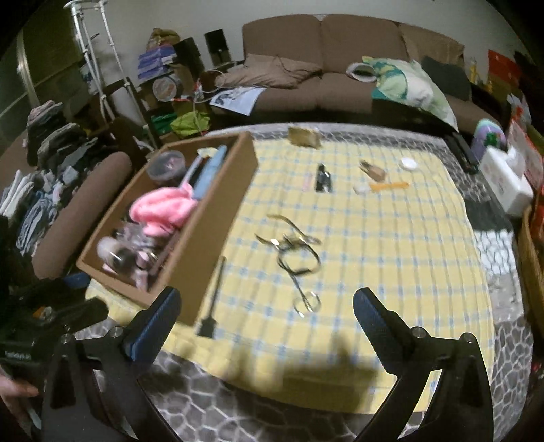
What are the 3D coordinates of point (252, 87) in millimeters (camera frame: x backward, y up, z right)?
(-967, 757, -82)

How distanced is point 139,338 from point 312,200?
0.34m

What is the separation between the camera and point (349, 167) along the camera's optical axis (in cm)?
40.8

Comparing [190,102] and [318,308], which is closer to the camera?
[318,308]

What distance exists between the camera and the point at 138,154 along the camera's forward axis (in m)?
0.86

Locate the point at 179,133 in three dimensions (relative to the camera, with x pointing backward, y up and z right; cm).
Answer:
(-127.4, 64.5, -61.1)

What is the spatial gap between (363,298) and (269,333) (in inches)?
6.86

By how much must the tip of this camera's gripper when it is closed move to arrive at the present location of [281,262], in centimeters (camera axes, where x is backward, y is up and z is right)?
(-16.6, -1.6, 2.0)

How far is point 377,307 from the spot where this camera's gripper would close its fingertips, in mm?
69

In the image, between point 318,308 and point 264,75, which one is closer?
point 318,308

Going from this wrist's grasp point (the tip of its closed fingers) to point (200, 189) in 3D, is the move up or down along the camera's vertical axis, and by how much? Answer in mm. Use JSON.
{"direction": "up", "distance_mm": 95}

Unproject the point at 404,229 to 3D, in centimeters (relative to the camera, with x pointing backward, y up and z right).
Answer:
(-28.7, -0.7, 22.2)

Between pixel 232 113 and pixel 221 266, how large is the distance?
1.01m

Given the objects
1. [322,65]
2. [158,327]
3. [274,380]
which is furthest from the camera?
[322,65]

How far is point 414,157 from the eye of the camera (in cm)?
39.6

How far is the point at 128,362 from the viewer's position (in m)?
0.05

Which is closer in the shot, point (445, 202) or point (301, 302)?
point (301, 302)

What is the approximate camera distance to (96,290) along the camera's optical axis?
1.031ft

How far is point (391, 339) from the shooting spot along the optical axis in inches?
2.52

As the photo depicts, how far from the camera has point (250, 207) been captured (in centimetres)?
37.8

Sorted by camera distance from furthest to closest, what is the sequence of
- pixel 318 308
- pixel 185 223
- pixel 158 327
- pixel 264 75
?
pixel 264 75, pixel 185 223, pixel 318 308, pixel 158 327

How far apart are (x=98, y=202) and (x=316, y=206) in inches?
33.72

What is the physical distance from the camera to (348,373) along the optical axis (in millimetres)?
182

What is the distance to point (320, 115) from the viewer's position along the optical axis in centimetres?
93.6

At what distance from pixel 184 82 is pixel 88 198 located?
1.29 m

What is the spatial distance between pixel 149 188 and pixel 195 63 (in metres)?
1.67

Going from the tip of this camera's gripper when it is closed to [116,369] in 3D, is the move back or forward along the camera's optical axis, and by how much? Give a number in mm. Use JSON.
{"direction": "back", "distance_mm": 84}
